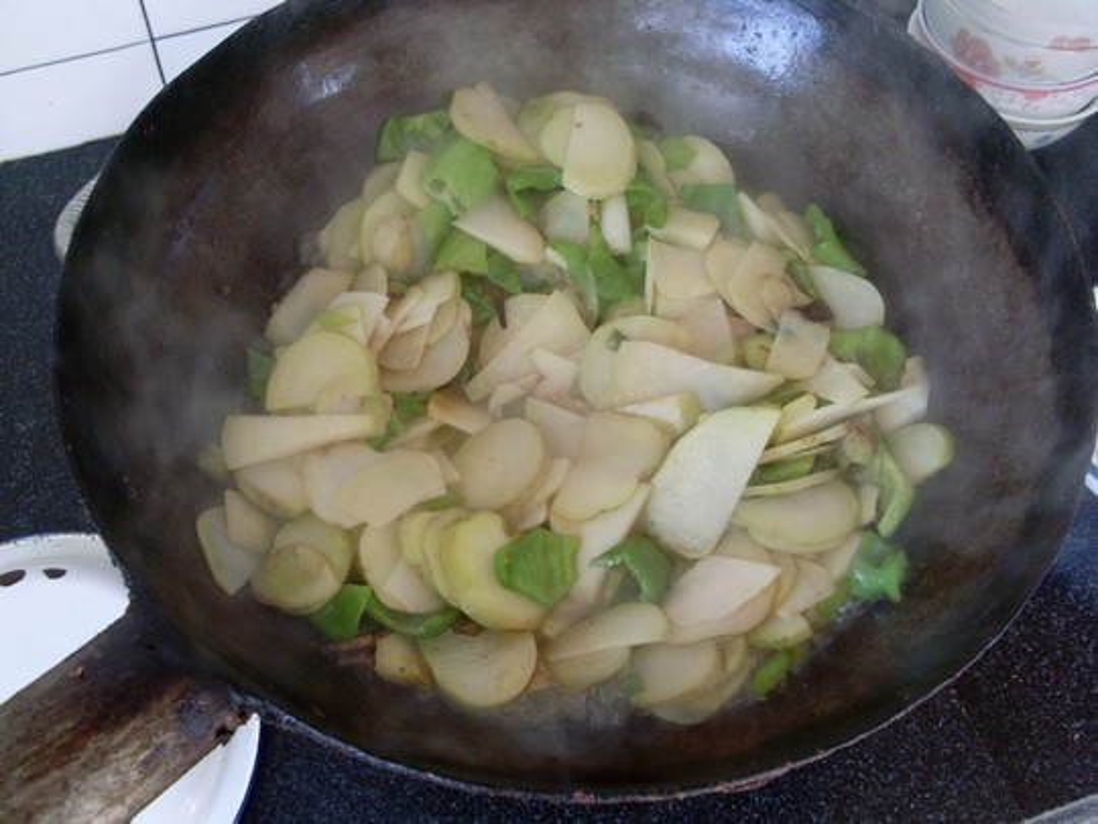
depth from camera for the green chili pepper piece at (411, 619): The depth at the green chili pepper piece at (411, 619) is 566 mm.
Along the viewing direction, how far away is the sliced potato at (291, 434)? From the lens, the sliced potato at (291, 434) is about 579 mm away.
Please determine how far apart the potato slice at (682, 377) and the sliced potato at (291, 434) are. From the potato slice at (682, 377) to the sliced potato at (291, 434) it is 143 mm.
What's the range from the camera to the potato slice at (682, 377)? The photo places the potato slice at (682, 377) at a depth of 599 mm.
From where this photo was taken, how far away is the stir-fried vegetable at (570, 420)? From the viewpoint of this photo, the stir-fried vegetable at (570, 420) is 603 mm away.
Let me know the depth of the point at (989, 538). The estimated depth of the point at (989, 538) from the camera is 574 mm.
